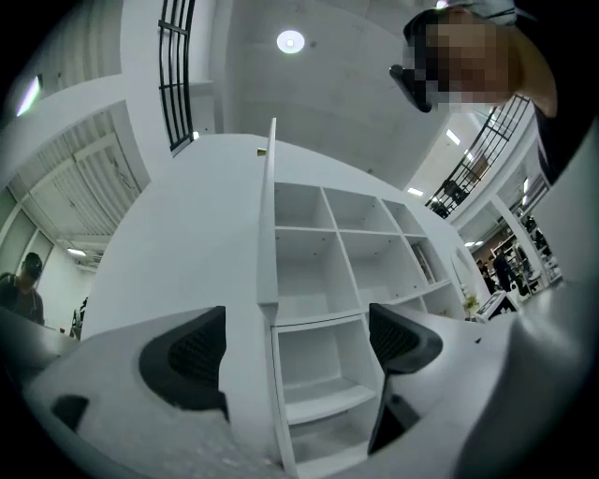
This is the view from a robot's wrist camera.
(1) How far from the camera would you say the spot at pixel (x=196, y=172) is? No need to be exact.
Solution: 103 centimetres
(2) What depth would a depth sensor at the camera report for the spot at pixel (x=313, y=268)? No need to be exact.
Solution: 72 centimetres
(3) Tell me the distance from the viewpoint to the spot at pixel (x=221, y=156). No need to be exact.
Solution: 128 centimetres
